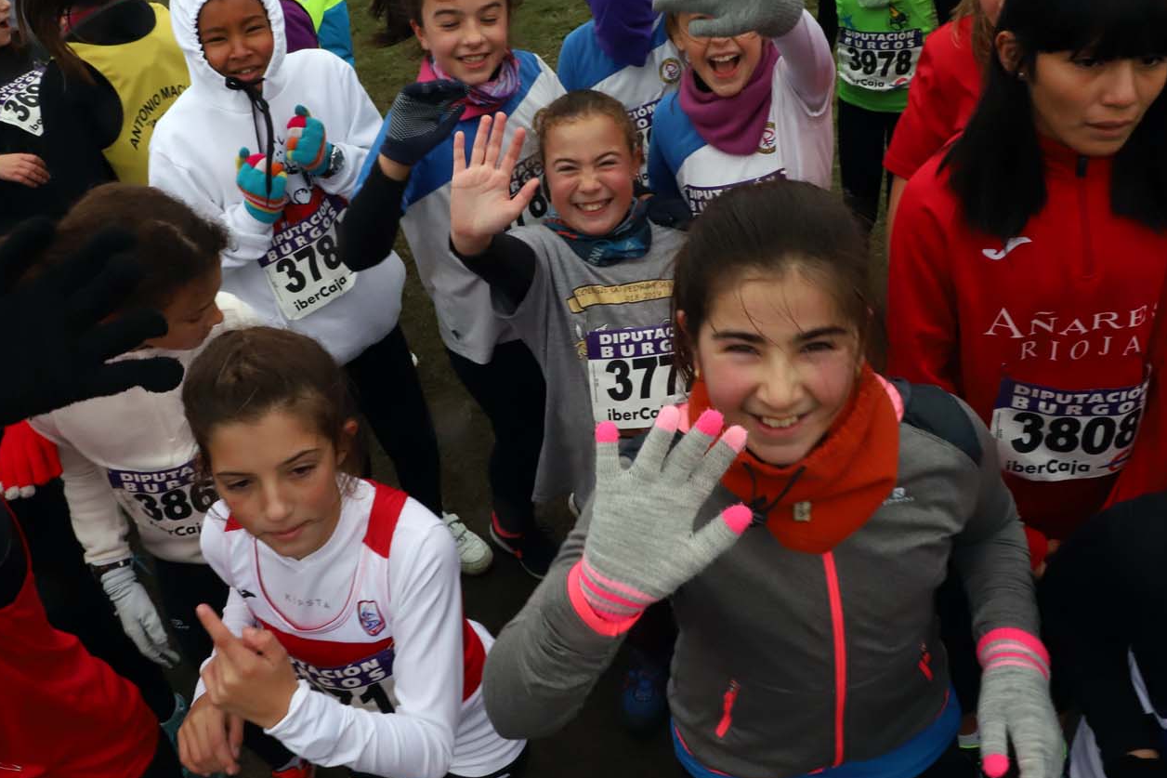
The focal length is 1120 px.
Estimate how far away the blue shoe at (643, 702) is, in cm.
290.6
